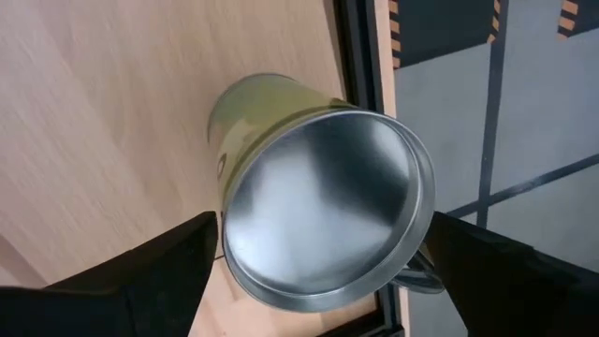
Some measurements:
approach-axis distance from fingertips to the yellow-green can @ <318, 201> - 20 millimeters
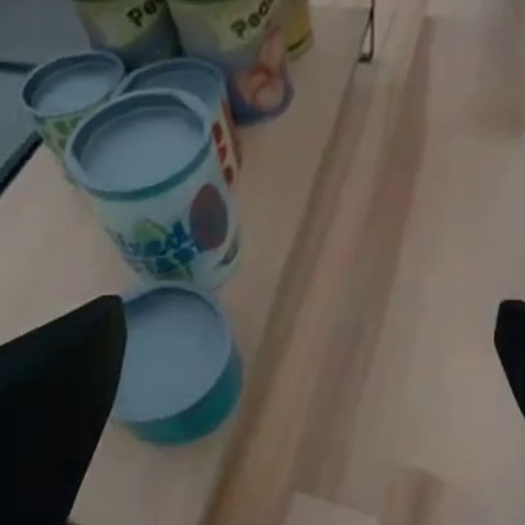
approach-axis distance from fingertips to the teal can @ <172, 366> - 86 millimeters
